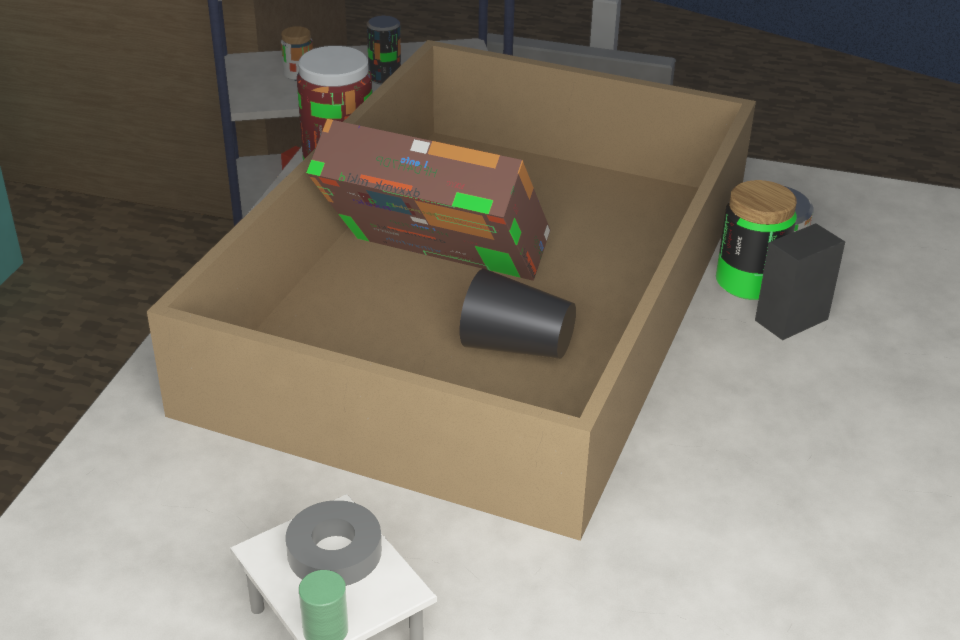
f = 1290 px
Between point (198, 167) and the box near (432, 198), the greater distance from the camera belongs to point (198, 167).
When the cylinder near (323, 606) and point (489, 220) are compared by camera distance, the farther is point (489, 220).
The camera sees the jar near (752, 234) at a depth of 1.29 meters.
The straight-line distance between the jar near (752, 234) and point (550, 440) is 0.39 meters.
The camera depth at point (18, 86) is 3.05 meters.
Comparing point (647, 264) and point (72, 441), the more distant object is point (647, 264).
Measured from the camera, point (425, 133) is 1.59 meters away.
